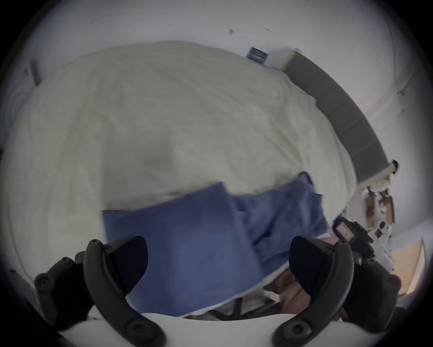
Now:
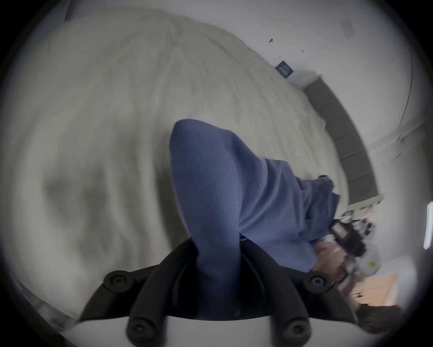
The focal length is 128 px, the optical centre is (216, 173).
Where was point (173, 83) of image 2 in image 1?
[112, 153]
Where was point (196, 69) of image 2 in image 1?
[130, 124]
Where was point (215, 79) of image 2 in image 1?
[149, 124]
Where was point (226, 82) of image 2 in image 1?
[161, 120]
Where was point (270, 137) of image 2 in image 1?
[219, 156]
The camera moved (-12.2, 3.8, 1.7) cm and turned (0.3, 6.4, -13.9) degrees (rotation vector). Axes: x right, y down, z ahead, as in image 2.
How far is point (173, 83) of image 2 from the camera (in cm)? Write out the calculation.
Same point in image 1: (112, 153)
Lens distortion: too large to triangulate
Depth by eye: about 12.9 cm
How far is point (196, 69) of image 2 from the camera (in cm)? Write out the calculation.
Same point in image 1: (130, 124)
Lens distortion: too large to triangulate
Depth by eye: about 16.1 cm
